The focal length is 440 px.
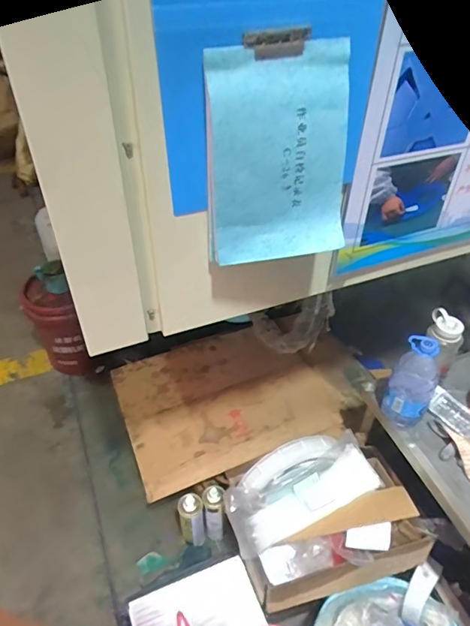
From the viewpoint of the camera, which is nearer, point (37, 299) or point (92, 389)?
point (37, 299)

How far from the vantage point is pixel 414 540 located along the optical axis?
1.033m

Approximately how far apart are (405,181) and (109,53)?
0.537 meters

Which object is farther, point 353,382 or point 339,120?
point 353,382

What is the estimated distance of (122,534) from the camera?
1.207 meters

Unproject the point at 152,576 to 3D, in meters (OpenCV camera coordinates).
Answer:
(-0.211, 0.674, 1.117)

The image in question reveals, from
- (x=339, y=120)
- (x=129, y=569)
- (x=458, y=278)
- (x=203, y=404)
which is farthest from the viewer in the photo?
(x=458, y=278)

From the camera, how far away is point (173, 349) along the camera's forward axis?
1.480 metres

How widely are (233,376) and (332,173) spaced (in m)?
0.894

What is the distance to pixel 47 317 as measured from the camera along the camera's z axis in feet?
4.371

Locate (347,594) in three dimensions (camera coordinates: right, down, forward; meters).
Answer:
(0.268, 0.668, 1.035)

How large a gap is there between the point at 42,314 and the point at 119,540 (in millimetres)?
689

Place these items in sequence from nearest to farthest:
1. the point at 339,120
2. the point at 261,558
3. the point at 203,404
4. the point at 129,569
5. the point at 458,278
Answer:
the point at 339,120 → the point at 261,558 → the point at 129,569 → the point at 203,404 → the point at 458,278

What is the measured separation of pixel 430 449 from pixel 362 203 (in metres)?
0.621

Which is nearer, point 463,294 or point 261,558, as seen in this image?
point 261,558

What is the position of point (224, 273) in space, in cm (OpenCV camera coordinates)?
(-1.8, -6.5, 72.2)

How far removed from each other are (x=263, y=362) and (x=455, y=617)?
81.3 cm

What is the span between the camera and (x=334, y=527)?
103.2 cm

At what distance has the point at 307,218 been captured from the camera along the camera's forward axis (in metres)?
0.679

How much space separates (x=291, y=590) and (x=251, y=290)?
684mm

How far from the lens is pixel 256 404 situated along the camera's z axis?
1.325 metres

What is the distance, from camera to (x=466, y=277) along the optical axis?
188.8 centimetres

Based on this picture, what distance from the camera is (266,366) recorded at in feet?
4.760
